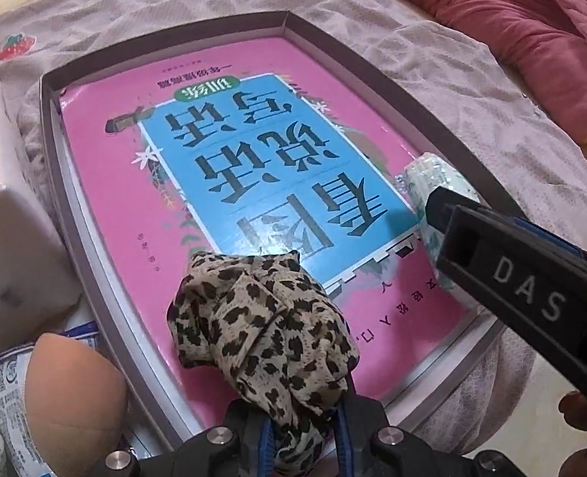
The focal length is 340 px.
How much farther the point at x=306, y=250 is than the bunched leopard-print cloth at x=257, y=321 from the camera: 77 millimeters.
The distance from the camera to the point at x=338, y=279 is 164 millimeters.
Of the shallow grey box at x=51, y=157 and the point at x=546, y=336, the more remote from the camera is the shallow grey box at x=51, y=157.
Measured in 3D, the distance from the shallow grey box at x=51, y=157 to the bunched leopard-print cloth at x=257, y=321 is 157 millimeters.
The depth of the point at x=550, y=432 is 567 millimeters.
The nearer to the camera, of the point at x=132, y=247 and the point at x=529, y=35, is the point at x=132, y=247.
